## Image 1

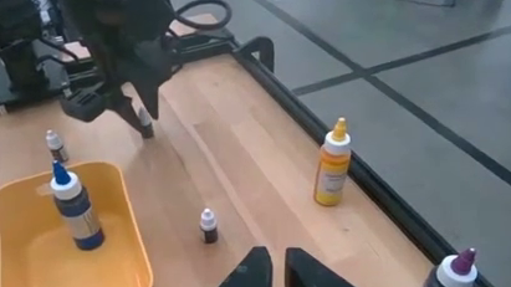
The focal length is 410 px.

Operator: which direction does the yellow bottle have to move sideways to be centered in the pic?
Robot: left
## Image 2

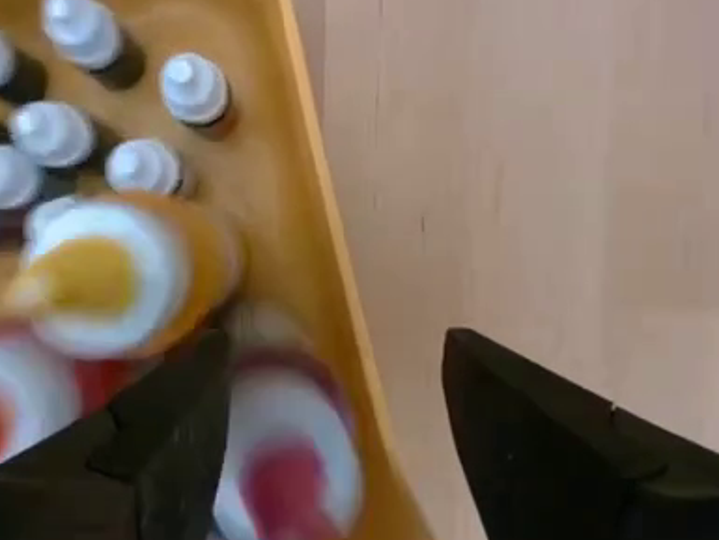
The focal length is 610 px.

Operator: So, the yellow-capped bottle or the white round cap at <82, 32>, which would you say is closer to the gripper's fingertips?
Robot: yellow-capped bottle
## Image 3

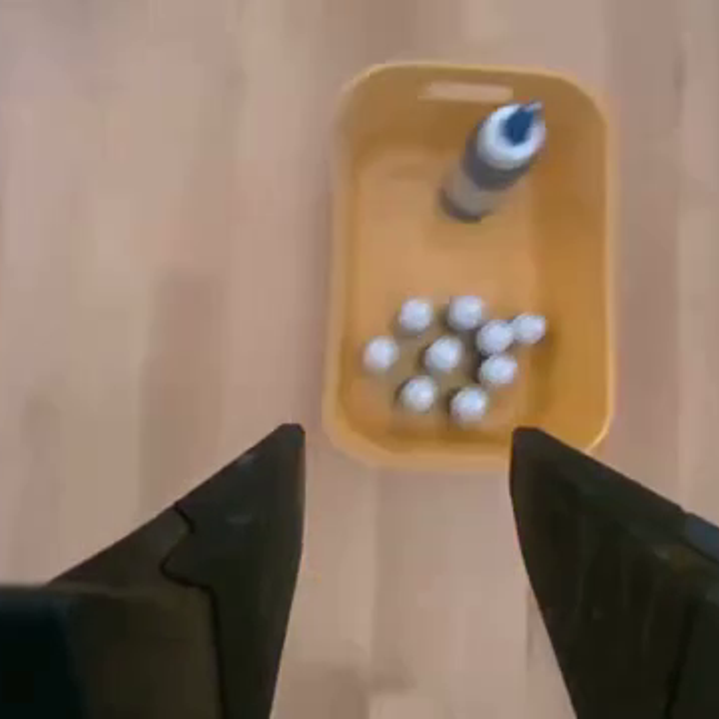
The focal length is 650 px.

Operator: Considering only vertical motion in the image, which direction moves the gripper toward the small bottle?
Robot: up
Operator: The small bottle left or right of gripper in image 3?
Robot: right
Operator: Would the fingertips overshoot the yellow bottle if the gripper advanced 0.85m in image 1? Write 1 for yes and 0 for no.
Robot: 1
